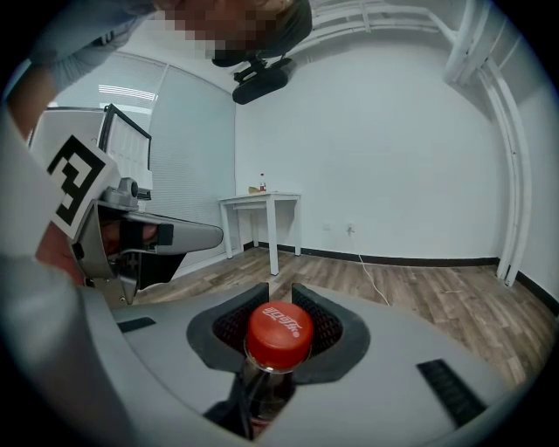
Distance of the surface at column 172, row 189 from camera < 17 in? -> nope
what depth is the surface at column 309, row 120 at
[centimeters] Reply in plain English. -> The camera sees the surface at column 309, row 120 at a depth of 134.5 cm.
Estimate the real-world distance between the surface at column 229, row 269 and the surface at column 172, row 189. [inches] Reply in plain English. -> The straight-line distance between the surface at column 229, row 269 and the surface at column 172, row 189 is 40.2 in.
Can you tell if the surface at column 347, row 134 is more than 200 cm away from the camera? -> nope
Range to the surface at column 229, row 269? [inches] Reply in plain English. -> The estimated depth of the surface at column 229, row 269 from the camera is 51.2 in.
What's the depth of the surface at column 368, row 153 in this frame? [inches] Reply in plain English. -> Along the camera's viewing axis, the surface at column 368, row 153 is 43.1 in out.
